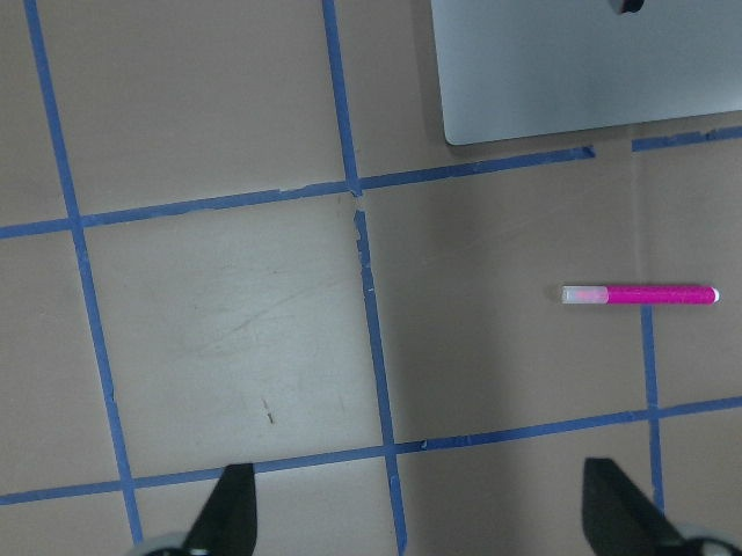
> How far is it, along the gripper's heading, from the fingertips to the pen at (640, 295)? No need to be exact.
About 0.31m
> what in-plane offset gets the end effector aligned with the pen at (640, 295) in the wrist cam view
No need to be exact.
0.22m to the right, 0.01m up
